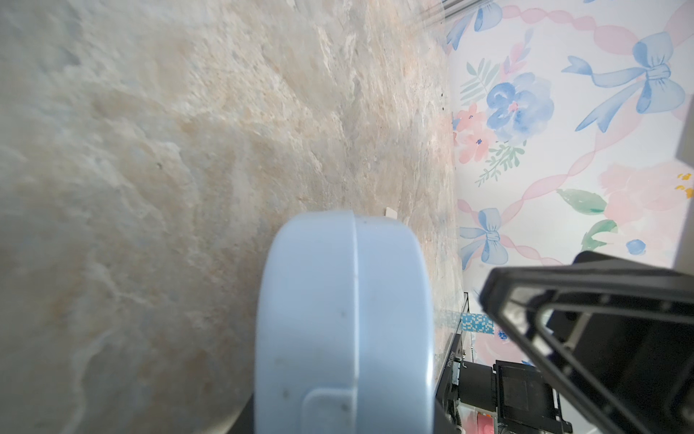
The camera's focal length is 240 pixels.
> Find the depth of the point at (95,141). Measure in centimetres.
Around 6.9cm.
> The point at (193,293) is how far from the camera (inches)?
Around 3.5in.
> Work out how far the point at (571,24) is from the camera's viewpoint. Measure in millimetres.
Around 551mm.
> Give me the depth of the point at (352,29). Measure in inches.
Around 7.9in.
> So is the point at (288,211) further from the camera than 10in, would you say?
Nope.
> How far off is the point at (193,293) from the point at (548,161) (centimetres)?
Around 75.5cm.
